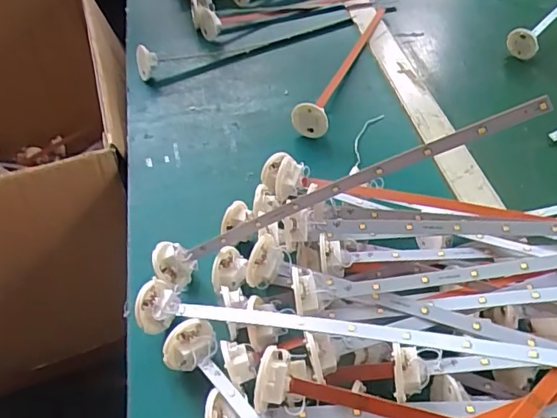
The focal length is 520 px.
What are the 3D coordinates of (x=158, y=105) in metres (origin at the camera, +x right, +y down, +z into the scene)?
(-0.141, -0.122, 0.614)

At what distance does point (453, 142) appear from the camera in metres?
0.30

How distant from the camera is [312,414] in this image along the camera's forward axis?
324 mm

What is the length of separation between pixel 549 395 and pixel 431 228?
0.421 feet

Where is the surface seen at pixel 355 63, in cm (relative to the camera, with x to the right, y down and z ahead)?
(9.6, -18.0, 63.6)

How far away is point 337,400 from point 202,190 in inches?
9.57

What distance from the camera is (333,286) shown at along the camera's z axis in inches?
14.09

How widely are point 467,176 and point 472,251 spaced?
0.15 m

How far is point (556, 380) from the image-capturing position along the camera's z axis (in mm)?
312

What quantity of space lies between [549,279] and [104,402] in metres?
0.45

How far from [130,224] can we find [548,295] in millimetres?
337

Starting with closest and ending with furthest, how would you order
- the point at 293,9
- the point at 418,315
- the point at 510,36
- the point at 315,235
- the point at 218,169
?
1. the point at 418,315
2. the point at 315,235
3. the point at 218,169
4. the point at 510,36
5. the point at 293,9

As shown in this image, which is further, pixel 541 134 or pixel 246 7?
pixel 246 7

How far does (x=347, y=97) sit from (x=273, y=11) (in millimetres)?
230

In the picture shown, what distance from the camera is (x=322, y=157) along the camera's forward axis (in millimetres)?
533

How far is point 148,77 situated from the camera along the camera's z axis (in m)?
0.65

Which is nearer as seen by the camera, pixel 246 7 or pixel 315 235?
pixel 315 235

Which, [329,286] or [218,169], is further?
[218,169]

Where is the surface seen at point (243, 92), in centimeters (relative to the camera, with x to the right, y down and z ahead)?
(-4.1, -13.4, 59.9)

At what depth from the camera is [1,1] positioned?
874 millimetres

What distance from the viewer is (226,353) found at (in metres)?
0.35

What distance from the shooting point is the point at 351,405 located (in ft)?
1.04

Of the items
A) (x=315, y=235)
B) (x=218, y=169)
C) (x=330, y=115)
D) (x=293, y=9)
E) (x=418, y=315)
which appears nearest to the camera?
(x=418, y=315)
